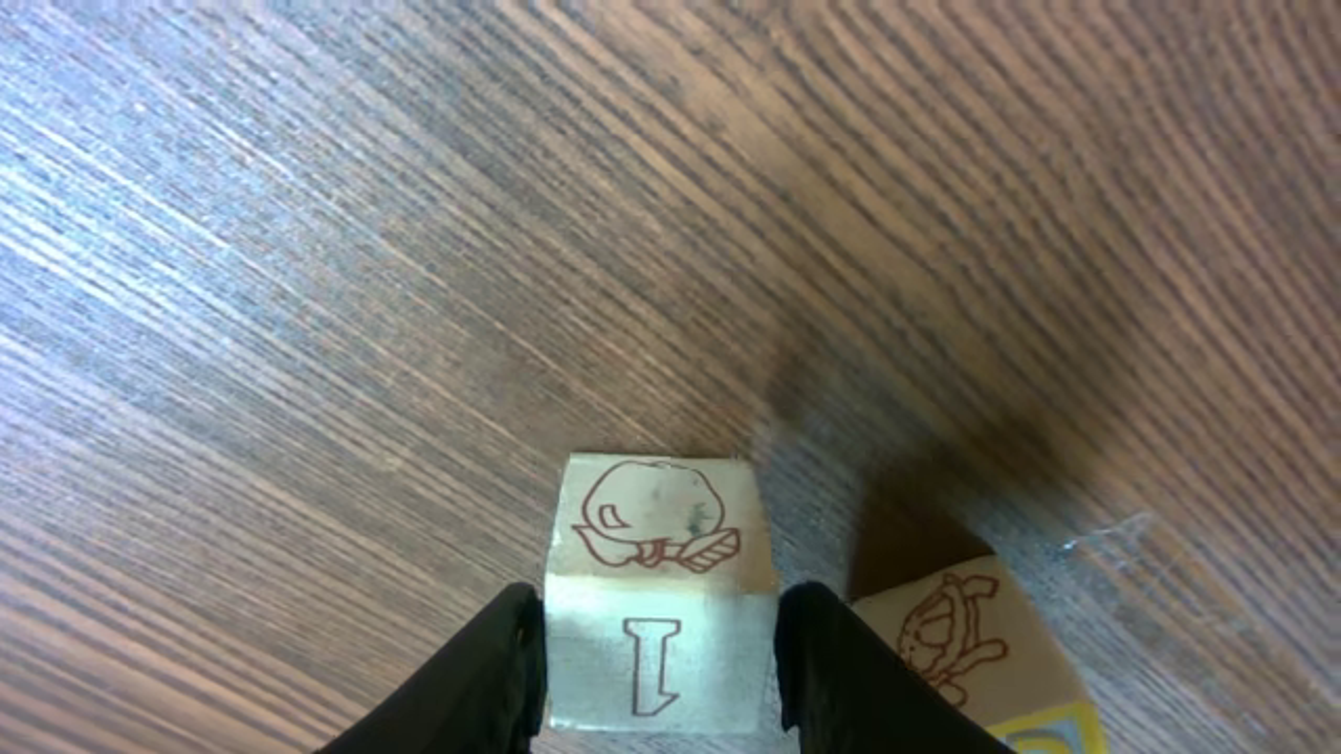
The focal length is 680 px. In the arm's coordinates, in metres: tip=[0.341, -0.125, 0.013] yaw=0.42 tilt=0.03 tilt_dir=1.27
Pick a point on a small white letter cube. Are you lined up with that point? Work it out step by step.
Small white letter cube: at (654, 564)
Spot straight below the gripper: (667, 619)
Gap right in the image ≈ -0.001 m
Gap up in the image ≈ 0.010 m
Image right, in the arm's axes = (cos(yaw), sin(yaw)) = (cos(0.42), sin(0.42)) = (0.913, 0.408)
Image up, in the arm's axes = (-sin(yaw), cos(yaw)) = (-0.408, 0.913)
Move = gap right × image right + gap up × image up = -0.001 × (0.913, 0.408) + 0.010 × (-0.408, 0.913) = (-0.005, 0.009) m
Target = tip + move = (0.341, -0.125) + (-0.005, 0.009) = (0.336, -0.116) m
Length of the move = √((-0.005)² + 0.009²) = 0.010 m
Lined up (within 0.02 m)? 0.010 < 0.02, so yes
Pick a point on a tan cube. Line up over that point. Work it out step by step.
Tan cube: at (954, 637)
Spot straight below the gripper: (667, 619)
Gap right in the image ≈ 0.048 m
Gap up in the image ≈ -0.014 m
Image right, in the arm's axes = (cos(yaw), sin(yaw)) = (cos(0.42), sin(0.42)) = (0.913, 0.408)
Image up, in the arm's axes = (-sin(yaw), cos(yaw)) = (-0.408, 0.913)
Move = gap right × image right + gap up × image up = 0.048 × (0.913, 0.408) + (-0.014) × (-0.408, 0.913) = (0.050, 0.007) m
Target = tip + move = (0.341, -0.125) + (0.050, 0.007) = (0.391, -0.118) m
Length of the move = √(0.050² + 0.007²) = 0.050 m
Lined up to begin with (within 0.02 m)? 0.050 ≥ 0.02, so no
